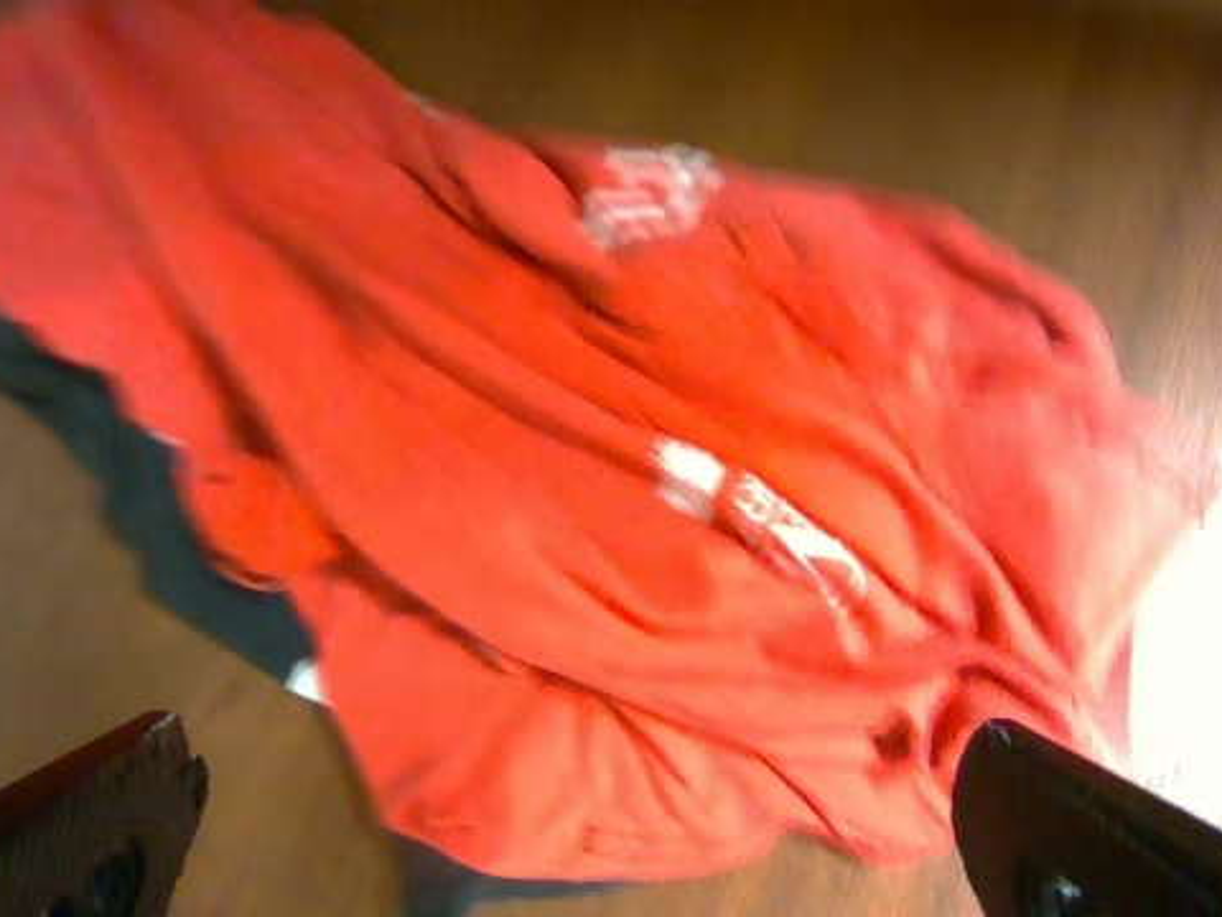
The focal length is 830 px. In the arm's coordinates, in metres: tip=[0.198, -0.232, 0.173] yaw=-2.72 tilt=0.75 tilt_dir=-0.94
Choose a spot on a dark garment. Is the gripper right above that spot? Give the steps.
Dark garment: pixel (245, 620)
Going straight down, the gripper lands at: (680, 730)
Offset right in the image ≈ -0.154 m
Offset up in the image ≈ 0.035 m
Image right, in the arm's axes = (cos(yaw), sin(yaw)) = (cos(-2.72), sin(-2.72)) = (-0.912, -0.409)
Image up, in the arm's axes = (-sin(yaw), cos(yaw)) = (0.409, -0.912)
Move = offset right × image right + offset up × image up = -0.154 × (-0.912, -0.409) + 0.035 × (0.409, -0.912) = (0.155, 0.031) m
Goal = tip + move = (0.198, -0.232) + (0.155, 0.031) = (0.353, -0.201) m
Distance to move = √(0.155² + 0.031²) = 0.158 m
Lined up (within 0.02 m)? 0.158 ≥ 0.02, so no
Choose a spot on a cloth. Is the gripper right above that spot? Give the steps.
Cloth: pixel (698, 480)
Going straight down, the gripper lands at: (680, 730)
Offset right in the image ≈ 0.008 m
Offset up in the image ≈ 0.077 m
Image right, in the arm's axes = (cos(yaw), sin(yaw)) = (cos(-2.72), sin(-2.72)) = (-0.912, -0.409)
Image up, in the arm's axes = (-sin(yaw), cos(yaw)) = (0.409, -0.912)
Move = offset right × image right + offset up × image up = 0.008 × (-0.912, -0.409) + 0.077 × (0.409, -0.912) = (0.024, -0.073) m
Goal = tip + move = (0.198, -0.232) + (0.024, -0.073) = (0.222, -0.305) m
Distance to move = √(0.024² + (-0.073)²) = 0.077 m
Lined up (within 0.02 m)? 0.077 ≥ 0.02, so no
